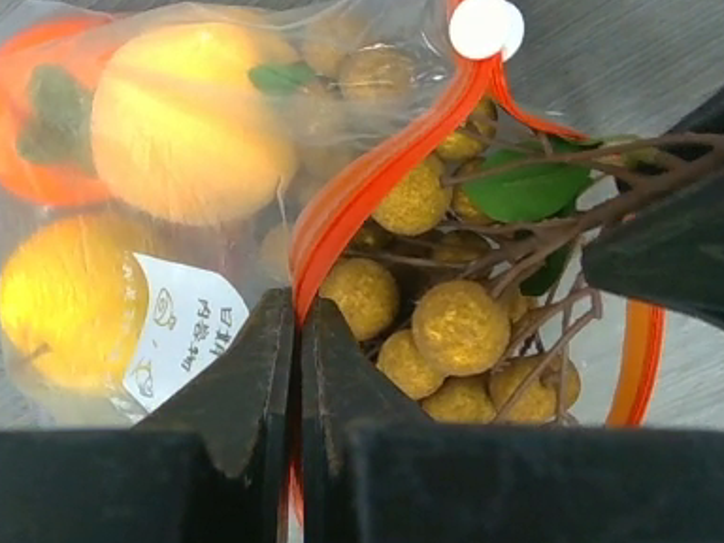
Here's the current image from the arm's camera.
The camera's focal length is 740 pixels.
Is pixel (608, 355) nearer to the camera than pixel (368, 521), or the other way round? pixel (368, 521)
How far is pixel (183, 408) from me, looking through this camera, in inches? 3.5 inches
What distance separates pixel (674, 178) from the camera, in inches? 6.8 inches
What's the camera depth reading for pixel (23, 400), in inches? 16.0 inches
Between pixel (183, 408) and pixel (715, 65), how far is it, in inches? 11.3 inches
